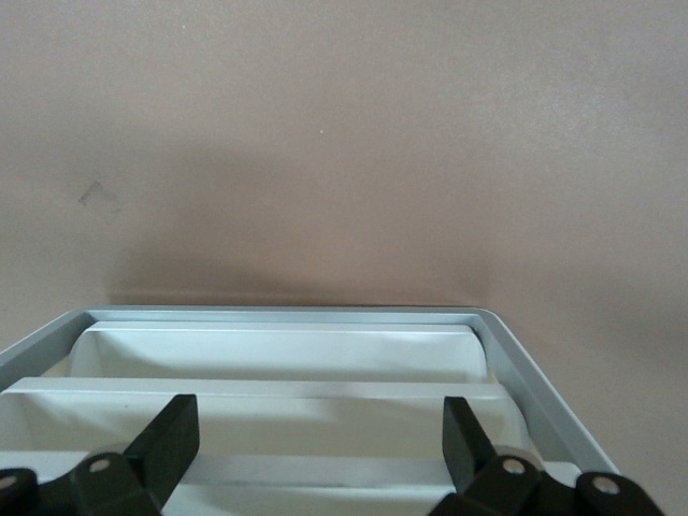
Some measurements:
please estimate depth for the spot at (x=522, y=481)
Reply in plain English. It's 3.9 in away.
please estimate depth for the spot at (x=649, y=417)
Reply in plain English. The spot at (x=649, y=417) sits about 11.9 in away.
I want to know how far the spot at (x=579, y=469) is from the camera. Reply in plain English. Looks like 5.8 in.
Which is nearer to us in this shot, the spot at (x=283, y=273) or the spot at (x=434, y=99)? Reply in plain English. The spot at (x=434, y=99), I think.
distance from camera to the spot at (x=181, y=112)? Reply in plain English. 9.9 in or so.
